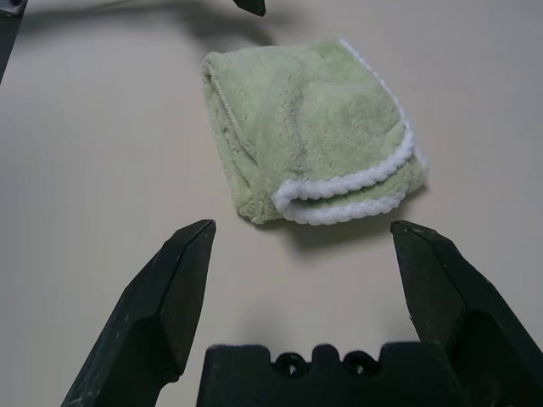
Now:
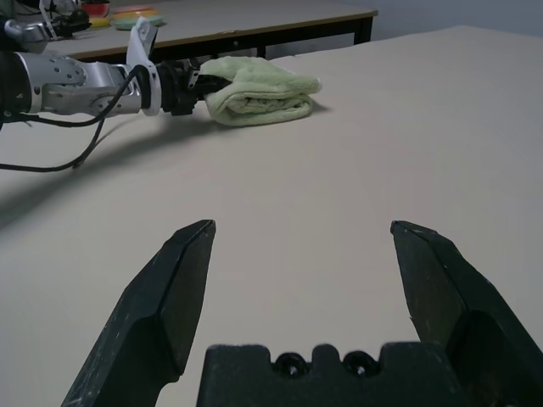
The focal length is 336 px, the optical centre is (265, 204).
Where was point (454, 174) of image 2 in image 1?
[538, 82]
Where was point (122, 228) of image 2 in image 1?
[162, 66]
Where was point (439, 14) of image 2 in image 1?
out of view
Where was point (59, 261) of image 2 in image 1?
[95, 86]
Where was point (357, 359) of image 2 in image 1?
on the gripper
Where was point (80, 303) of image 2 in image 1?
[115, 128]
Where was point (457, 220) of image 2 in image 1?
[527, 129]
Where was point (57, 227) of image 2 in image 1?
[93, 52]
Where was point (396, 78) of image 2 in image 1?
out of view
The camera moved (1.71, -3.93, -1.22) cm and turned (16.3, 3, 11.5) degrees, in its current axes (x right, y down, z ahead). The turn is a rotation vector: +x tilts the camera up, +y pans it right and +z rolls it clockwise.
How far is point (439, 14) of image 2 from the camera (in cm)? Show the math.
Match in image 1: out of view, so can't triangulate
Depth by eye ≈ 125.9 cm
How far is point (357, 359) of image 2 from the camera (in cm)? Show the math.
Match in image 1: it moves with the camera, so can't triangulate
Depth by eye ≈ 6.5 cm
